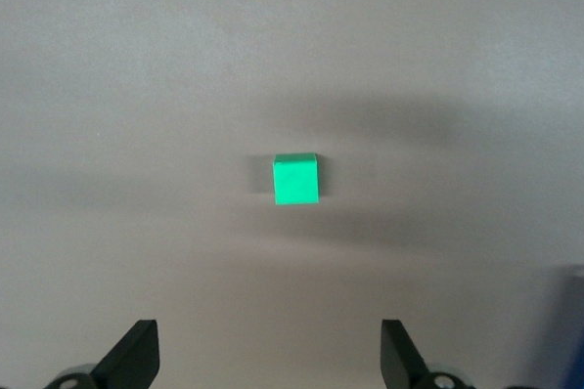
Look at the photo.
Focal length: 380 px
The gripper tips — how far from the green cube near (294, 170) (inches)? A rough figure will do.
around 6 in

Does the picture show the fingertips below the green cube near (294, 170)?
yes

